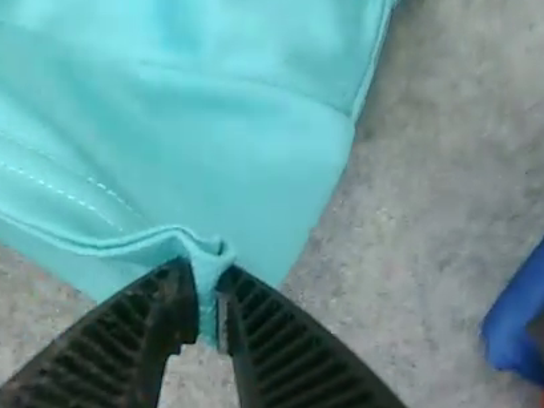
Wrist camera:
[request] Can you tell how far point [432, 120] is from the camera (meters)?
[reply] Maybe 0.229 m.
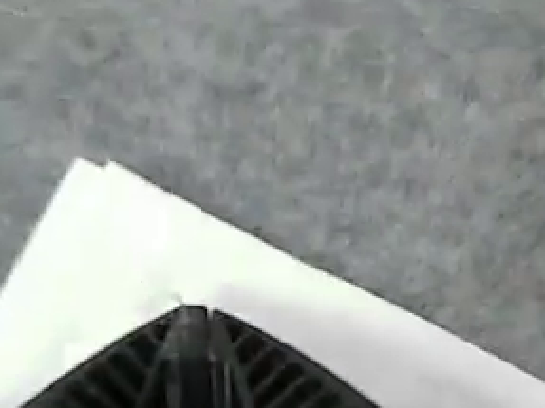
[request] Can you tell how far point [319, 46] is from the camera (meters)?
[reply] Maybe 0.162 m.
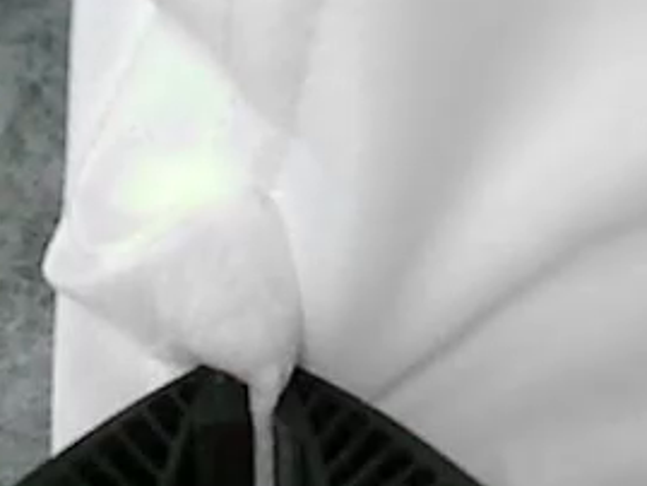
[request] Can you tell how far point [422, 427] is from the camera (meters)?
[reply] Maybe 0.121 m.
